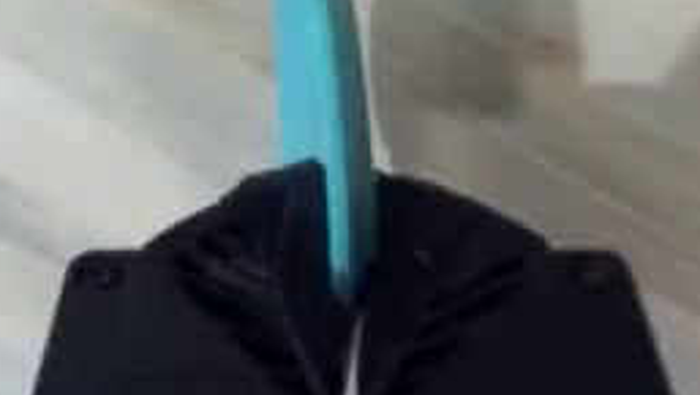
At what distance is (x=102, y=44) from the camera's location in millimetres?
356

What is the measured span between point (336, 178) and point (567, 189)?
0.165 m

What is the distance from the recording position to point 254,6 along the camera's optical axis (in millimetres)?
332

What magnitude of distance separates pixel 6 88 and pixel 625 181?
0.750 ft

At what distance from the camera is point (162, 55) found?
34.9cm

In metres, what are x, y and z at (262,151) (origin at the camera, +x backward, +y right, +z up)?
(-0.346, -0.030, 0.016)

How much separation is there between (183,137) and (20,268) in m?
0.096

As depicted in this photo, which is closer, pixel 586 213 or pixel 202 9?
pixel 586 213

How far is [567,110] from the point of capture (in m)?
0.308

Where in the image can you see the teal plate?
(325,50)

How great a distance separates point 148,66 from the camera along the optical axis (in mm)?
353

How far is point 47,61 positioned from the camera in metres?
0.366

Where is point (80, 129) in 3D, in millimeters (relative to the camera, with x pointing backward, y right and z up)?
(-370, -101, 26)

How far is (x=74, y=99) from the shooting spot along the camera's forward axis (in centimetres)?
36.7

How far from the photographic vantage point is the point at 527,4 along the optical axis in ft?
0.993

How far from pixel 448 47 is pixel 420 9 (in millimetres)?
15
